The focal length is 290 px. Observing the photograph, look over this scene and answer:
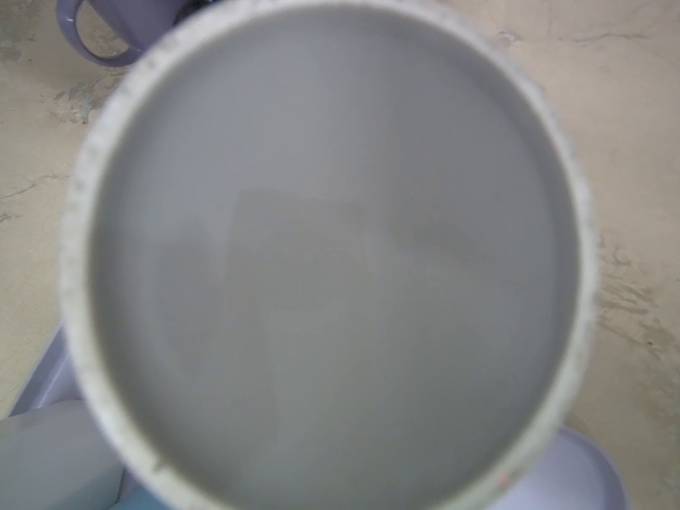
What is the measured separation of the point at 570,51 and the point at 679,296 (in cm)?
20.5

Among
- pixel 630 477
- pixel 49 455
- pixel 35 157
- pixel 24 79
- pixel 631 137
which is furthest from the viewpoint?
pixel 24 79

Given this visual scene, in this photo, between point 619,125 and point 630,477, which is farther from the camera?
point 619,125

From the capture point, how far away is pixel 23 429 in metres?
0.162

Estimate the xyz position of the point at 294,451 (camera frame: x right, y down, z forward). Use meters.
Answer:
(-0.010, 0.043, 0.067)

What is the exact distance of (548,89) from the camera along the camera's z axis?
0.244 m

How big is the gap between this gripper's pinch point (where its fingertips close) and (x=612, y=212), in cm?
25.5

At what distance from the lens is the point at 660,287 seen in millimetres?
205

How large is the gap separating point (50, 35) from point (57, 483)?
14.86 inches

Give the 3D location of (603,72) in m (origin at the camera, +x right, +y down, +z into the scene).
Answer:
(0.227, -0.148, 0.244)

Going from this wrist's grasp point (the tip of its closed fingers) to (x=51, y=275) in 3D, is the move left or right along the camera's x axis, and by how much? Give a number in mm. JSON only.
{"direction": "left", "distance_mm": 233}

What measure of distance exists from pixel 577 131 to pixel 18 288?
1.541 ft

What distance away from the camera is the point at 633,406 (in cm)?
19.0

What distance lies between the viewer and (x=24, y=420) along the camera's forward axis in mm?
169

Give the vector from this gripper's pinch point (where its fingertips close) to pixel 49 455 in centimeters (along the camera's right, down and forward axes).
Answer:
(-15.7, 5.2, 6.2)

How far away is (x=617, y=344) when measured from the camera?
0.651ft

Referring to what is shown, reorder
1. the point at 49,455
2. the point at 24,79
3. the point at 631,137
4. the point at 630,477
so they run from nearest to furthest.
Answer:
the point at 49,455
the point at 630,477
the point at 631,137
the point at 24,79

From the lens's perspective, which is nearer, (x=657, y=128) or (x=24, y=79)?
(x=657, y=128)

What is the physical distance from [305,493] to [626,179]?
0.987ft

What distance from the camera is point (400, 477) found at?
0.068 meters

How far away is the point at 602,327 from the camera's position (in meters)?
0.201

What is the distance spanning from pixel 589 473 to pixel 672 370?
8.9 cm

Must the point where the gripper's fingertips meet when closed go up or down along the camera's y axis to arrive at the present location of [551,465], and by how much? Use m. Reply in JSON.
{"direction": "down", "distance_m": 0.075}

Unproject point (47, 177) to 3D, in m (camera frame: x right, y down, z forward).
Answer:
(-0.257, -0.064, 0.252)

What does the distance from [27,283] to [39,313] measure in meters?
0.028

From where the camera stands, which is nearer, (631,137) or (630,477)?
(630,477)

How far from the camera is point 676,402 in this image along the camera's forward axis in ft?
0.621
